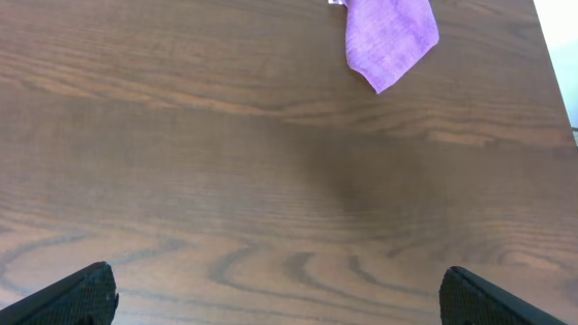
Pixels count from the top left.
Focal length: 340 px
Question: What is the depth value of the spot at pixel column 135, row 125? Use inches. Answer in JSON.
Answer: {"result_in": 17}

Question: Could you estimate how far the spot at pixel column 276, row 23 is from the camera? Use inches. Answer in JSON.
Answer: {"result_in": 21}

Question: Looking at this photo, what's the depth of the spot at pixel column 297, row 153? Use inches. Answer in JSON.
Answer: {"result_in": 18}

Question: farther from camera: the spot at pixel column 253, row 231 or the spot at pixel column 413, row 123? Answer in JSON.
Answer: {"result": "spot at pixel column 413, row 123"}

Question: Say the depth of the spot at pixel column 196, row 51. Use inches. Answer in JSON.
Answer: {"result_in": 19}

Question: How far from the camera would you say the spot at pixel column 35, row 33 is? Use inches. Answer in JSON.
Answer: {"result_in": 18}

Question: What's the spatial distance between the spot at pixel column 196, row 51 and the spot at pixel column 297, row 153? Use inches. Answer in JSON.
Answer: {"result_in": 8}

